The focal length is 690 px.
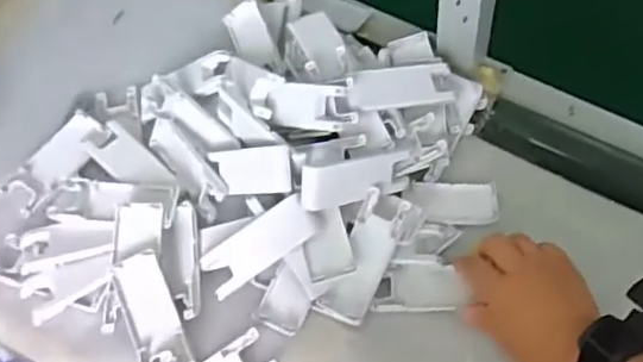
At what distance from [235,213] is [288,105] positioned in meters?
0.11

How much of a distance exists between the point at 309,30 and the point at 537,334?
343 mm

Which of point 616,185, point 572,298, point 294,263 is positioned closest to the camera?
point 572,298

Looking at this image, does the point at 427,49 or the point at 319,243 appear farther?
the point at 427,49

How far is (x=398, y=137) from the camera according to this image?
23.48 inches

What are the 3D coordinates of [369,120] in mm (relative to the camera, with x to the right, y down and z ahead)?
(41, -52, 601)

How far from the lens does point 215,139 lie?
2.093ft

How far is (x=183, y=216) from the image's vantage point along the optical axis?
24.17 inches

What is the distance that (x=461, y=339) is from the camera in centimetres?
56.1

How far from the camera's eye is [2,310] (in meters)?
0.60

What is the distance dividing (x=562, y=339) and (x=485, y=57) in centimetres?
31.1

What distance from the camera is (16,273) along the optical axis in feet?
2.02

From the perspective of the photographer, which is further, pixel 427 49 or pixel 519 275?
pixel 427 49

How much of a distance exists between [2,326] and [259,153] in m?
0.25

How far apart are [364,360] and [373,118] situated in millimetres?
202

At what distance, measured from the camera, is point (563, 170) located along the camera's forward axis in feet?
2.10

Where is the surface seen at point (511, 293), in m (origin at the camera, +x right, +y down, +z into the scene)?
(0.140, 0.083, 0.505)

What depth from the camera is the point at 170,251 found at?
1.984 ft

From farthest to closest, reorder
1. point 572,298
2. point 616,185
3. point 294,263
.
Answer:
point 616,185 → point 294,263 → point 572,298

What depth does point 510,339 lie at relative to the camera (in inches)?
19.72

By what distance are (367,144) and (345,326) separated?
15.2 centimetres

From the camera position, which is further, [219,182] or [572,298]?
[219,182]

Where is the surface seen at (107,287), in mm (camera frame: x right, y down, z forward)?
(-174, 86, 594)
